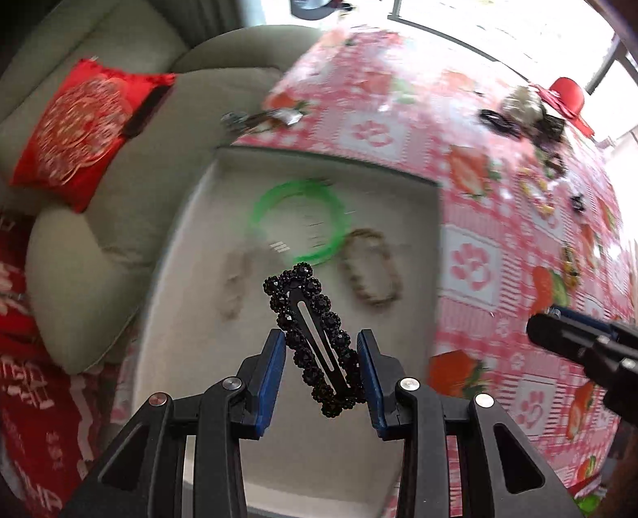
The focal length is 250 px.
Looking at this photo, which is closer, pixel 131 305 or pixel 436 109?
pixel 436 109

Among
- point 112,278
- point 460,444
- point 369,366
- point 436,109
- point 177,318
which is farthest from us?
point 112,278

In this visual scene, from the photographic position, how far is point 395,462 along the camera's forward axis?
129 millimetres

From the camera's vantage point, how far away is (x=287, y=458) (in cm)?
14.9

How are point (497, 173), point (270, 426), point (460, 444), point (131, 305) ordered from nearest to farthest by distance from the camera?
1. point (460, 444)
2. point (270, 426)
3. point (497, 173)
4. point (131, 305)

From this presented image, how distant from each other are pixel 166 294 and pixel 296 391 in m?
0.129

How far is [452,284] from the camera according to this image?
0.649 ft

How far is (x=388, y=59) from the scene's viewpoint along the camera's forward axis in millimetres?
323

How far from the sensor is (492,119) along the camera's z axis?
26.6 centimetres

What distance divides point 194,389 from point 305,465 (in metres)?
0.108

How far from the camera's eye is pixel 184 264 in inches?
7.70

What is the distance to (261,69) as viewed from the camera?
426 mm

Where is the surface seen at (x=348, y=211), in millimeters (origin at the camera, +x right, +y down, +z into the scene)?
(25, -41, 214)

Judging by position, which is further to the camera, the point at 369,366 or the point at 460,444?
the point at 369,366

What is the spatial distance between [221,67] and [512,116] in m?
0.636

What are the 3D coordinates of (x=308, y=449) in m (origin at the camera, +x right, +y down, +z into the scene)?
(-0.008, 0.145, 0.152)

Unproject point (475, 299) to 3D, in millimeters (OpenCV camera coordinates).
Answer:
(141, 35, 193)

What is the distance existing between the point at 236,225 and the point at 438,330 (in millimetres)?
193

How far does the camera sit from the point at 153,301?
16.4cm

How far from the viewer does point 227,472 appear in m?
0.041

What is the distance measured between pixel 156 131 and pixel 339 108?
1.253ft

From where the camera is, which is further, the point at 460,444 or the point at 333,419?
the point at 333,419

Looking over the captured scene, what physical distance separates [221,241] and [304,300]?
117 millimetres
